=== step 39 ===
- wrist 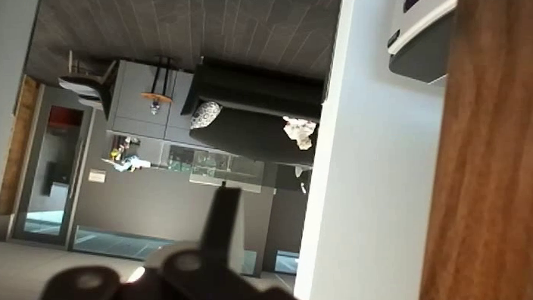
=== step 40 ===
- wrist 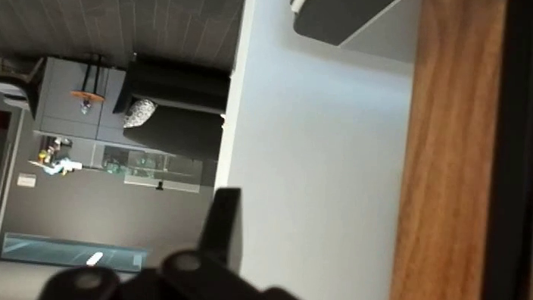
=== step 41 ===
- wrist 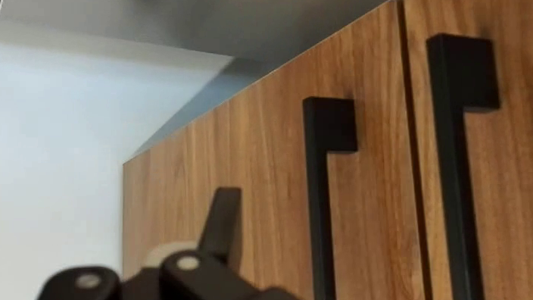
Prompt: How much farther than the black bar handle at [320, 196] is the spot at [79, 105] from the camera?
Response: 0.5 m.

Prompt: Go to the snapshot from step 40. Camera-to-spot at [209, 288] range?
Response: 0.1 m.

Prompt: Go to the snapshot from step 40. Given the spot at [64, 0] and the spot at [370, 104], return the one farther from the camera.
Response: The spot at [64, 0].

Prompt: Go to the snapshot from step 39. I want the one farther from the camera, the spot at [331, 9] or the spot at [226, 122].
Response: The spot at [226, 122].

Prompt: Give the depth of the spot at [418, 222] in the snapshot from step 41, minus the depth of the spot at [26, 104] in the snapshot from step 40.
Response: -6.4 m.

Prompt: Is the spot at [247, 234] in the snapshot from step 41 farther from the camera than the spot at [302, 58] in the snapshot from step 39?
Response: No.

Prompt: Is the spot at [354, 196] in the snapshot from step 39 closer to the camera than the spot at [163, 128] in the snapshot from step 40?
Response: Yes.

